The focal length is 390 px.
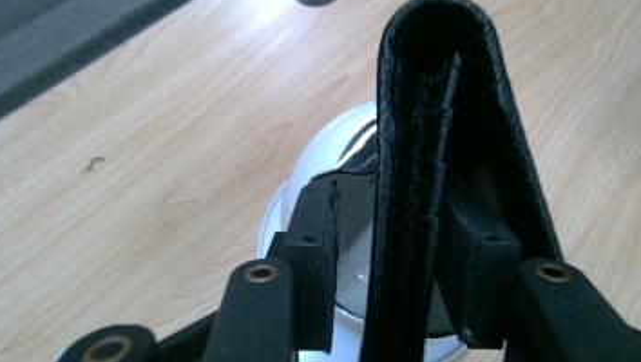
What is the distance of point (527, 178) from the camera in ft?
0.27

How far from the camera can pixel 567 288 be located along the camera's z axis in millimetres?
63

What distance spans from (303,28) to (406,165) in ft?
1.09

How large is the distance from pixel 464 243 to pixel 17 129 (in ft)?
1.29

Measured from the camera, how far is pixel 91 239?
0.29m

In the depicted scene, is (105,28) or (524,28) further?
(105,28)

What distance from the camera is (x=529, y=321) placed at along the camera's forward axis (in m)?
0.06

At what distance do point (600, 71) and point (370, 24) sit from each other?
0.710 feet

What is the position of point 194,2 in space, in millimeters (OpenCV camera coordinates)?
(-126, -180, 404)

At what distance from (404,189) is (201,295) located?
0.742ft

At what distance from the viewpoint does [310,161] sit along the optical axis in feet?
0.62

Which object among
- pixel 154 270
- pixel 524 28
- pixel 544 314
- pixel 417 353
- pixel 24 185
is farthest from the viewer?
pixel 524 28

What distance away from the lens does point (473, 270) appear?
7.3 cm

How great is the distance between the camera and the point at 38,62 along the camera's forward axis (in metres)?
1.14

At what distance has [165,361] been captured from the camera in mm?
64

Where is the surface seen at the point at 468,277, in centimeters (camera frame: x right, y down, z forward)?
(2.9, 1.9, 7.4)

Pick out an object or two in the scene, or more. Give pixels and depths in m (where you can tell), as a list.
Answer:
- wallet [431, 107]
- bowl [323, 156]: 0.186 m

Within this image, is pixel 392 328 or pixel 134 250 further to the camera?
pixel 134 250
